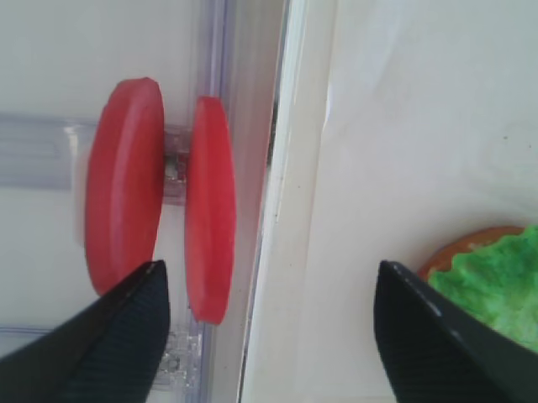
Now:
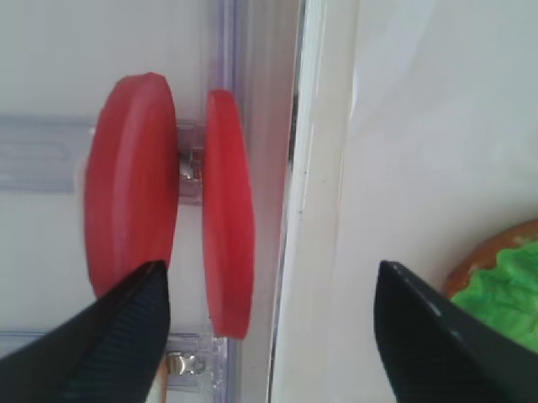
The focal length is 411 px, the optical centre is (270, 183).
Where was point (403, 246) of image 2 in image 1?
[370, 250]
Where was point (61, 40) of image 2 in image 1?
[58, 45]
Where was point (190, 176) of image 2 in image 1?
[174, 177]
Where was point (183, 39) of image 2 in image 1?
[174, 49]
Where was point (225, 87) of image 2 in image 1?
[212, 95]
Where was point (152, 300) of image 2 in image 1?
on the gripper
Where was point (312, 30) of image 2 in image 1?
[292, 48]
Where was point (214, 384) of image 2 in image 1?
[187, 383]
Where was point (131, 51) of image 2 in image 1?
[124, 58]
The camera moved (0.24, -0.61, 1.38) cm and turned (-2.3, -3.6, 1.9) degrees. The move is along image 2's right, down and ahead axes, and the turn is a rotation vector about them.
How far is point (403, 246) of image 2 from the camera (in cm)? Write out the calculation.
Same point in image 1: (370, 250)
Lens distortion: small
Without the rotation = (370, 250) rotated by (2.3, 3.6, -1.9) degrees = (399, 230)
Shift in y = 230 − 246 = -16 px
Pixels from centre = 230 − 183 = 47 px
Depth = (focal length × move down − pixels from centre × move ahead) / shift = (411 × (-0.61) − 47 × 1.38) / (-16) = (-250.71 − 64.86) / (-16) = -315.57 / (-16) = 19.7 cm
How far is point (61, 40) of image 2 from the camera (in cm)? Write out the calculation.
Same point in image 1: (58, 45)
Lens distortion: small
Without the rotation = (58, 45) rotated by (2.3, 3.6, -1.9) degrees = (82, 37)
Shift in x = 82 − 61 = 21 px
Pixels from centre = 82 − 270 = -188 px
Depth = (focal length × move right − pixels from centre × move ahead) / shift = (411 × 0.24 − (-188) × 1.38) / 21 = (98.64 − (-259.44)) / 21 = 358.08 / 21 = 17.1 cm
